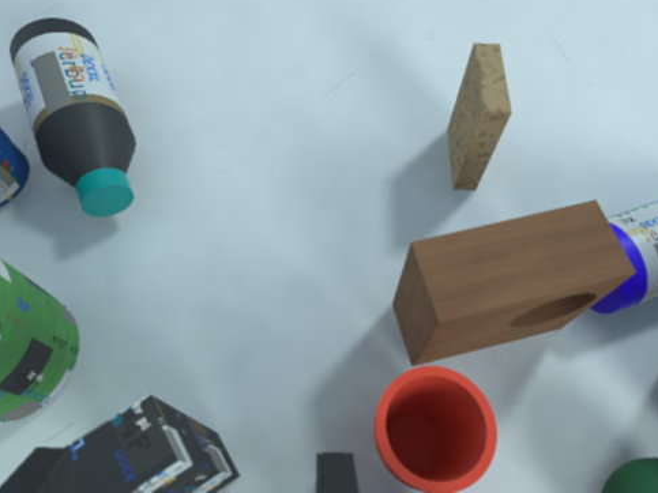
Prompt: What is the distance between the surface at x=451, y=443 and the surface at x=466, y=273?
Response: 90mm

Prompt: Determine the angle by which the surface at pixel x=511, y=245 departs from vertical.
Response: 90°

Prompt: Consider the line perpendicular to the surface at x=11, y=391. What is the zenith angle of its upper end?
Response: 90°

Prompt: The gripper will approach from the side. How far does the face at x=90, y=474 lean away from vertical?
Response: 90°

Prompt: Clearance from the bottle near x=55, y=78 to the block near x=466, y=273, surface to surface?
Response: 166mm

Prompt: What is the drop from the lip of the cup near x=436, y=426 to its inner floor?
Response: 65mm

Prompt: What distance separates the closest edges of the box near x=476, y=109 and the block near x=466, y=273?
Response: 61mm

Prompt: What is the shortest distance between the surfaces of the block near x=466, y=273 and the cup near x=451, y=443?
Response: 15mm

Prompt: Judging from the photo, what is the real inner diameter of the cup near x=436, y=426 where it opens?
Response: 41mm

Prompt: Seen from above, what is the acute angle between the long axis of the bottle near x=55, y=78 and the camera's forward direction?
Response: 26°

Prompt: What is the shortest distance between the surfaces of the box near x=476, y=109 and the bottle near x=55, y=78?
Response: 199mm

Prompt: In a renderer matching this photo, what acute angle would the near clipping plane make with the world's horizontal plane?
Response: 25°

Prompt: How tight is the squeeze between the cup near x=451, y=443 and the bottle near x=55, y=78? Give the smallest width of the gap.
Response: 189mm

